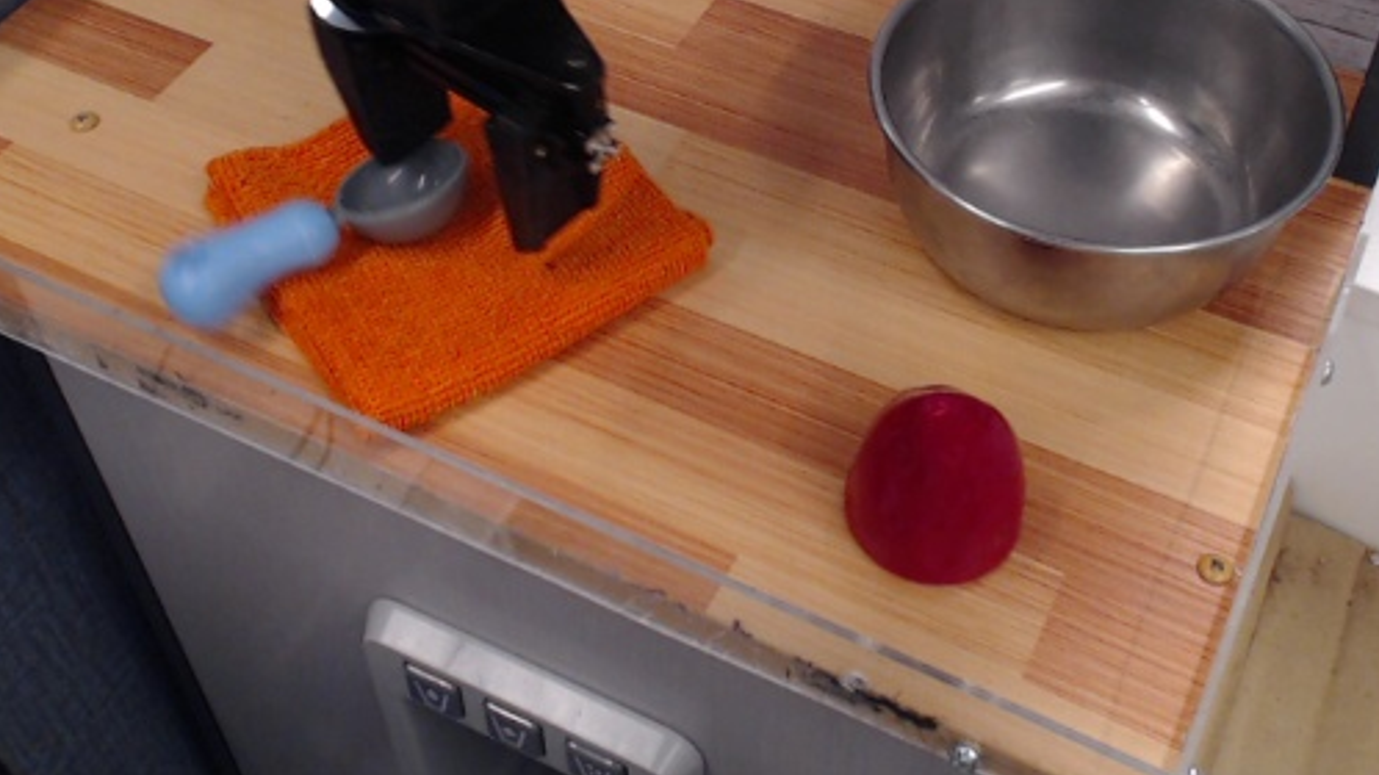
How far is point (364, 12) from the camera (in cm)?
43.1
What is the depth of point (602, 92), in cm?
40.8
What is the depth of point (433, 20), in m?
0.394
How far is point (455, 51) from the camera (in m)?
0.418
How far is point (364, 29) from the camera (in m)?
0.433
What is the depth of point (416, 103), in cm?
46.1
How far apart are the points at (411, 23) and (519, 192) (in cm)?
4.8
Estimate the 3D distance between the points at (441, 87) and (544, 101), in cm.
8.2
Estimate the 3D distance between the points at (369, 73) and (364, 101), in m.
0.008
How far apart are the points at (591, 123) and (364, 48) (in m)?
0.076
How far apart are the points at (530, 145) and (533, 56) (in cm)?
2.2
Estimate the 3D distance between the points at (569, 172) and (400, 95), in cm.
5.9
